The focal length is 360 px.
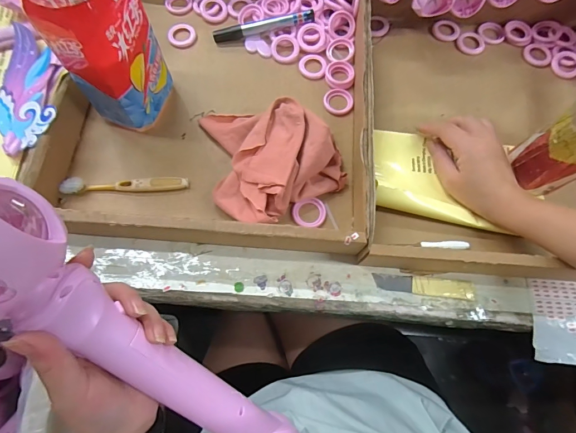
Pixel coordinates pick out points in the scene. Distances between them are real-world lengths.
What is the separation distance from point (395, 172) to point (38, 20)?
0.37m

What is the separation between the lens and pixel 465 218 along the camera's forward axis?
0.39m

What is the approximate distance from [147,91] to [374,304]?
13.37 inches

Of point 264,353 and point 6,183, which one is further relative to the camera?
point 264,353

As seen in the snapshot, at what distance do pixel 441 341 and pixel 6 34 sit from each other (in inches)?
45.69

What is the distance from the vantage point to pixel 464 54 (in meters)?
0.48

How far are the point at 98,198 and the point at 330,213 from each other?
0.863 ft

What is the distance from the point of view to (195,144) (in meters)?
0.43

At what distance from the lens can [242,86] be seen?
46.6 centimetres

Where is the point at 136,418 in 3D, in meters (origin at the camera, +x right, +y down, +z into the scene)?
(-0.110, 0.146, 0.258)

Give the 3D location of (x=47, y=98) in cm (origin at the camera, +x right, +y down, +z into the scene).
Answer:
(-26.5, -13.0, 39.2)

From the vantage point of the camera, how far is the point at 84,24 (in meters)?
0.30

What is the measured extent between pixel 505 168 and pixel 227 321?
0.47 meters

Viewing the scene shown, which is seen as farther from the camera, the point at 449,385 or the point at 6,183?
the point at 449,385

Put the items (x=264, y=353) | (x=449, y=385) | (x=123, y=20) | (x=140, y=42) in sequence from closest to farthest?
(x=123, y=20)
(x=140, y=42)
(x=264, y=353)
(x=449, y=385)

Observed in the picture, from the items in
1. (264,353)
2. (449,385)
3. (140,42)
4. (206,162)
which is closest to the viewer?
(140,42)

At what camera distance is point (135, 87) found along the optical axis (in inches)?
14.64

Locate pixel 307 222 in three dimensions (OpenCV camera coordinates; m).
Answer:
(0.022, 0.007, 0.398)

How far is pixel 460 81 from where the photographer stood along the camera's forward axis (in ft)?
1.54

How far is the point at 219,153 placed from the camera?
1.400 ft

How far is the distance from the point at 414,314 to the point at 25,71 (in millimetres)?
510

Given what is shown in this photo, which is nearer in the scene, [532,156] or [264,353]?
[532,156]

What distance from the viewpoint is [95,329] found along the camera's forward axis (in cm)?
23.2
